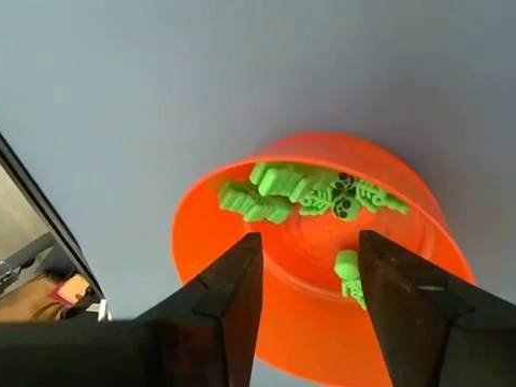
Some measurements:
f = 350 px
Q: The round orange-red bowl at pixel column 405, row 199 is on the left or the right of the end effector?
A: right
